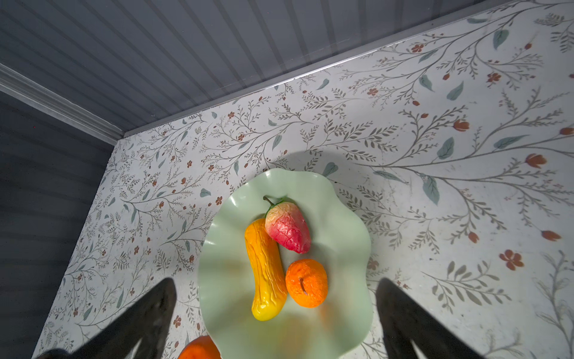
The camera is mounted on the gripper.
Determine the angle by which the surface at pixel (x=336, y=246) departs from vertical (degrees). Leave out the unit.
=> 45
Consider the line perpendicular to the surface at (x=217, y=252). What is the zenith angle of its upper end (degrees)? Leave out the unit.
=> 48
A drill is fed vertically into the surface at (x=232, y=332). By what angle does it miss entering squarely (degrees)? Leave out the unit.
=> 55
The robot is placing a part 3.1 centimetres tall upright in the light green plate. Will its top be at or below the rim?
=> Yes.
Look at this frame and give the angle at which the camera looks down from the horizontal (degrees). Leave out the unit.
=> 58
